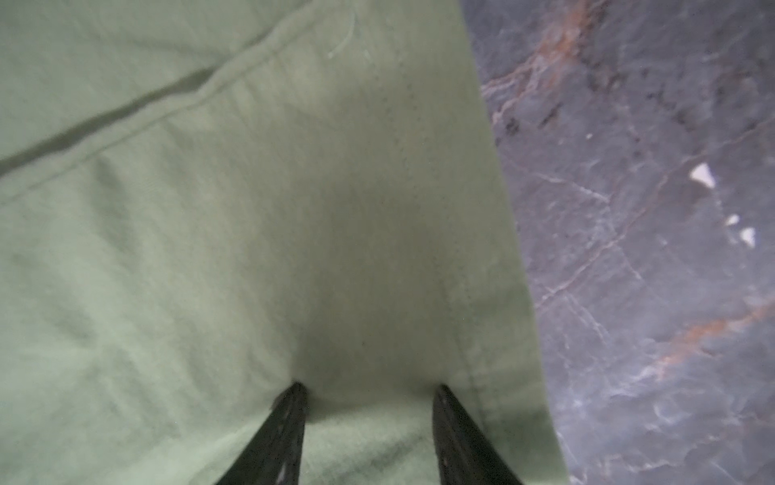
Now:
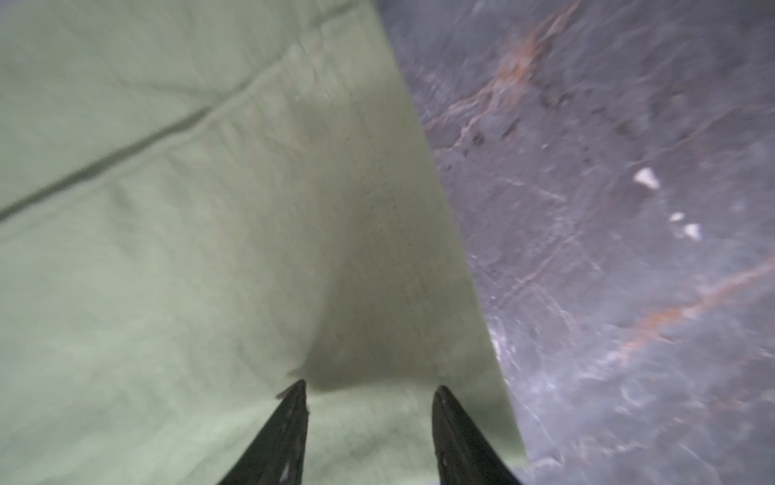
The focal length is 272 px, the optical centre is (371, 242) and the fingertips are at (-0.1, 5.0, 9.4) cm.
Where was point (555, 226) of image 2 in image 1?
[594, 229]
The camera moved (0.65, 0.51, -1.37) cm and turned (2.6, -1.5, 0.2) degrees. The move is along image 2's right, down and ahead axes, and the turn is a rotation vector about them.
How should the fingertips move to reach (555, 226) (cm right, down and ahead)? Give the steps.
In image 1: (594, 229)
Lens distortion: small
Corrected for the turn = (594, 229) rotated by (-2.6, 1.5, -0.2) degrees = (606, 240)
Shift in x = 606 − 555 = 51 px
Pixels from centre = 606 − 371 = 235 px
Depth = (focal length × move right − pixels from centre × move ahead) / shift = (272 × 0.65 − 235 × (-1.37)) / 51 = (176.8 − (-321.95)) / 51 = 498.75 / 51 = 9.8 cm
Right of the camera = (x − centre x) × depth / focal length = (555 − 371) × 9.8 / 272 = 6.6 cm
Down from the camera = (y − centre y) × depth / focal length = (226 − 242) × 9.8 / 272 = -0.6 cm
Offset = (right, down, depth) − fingertips = (6.6, -0.6, 9.8) − (-0.1, 5.0, 9.4) = (6.7, -5.6, 0.4) cm
Would closing now pinch that exact spot? no
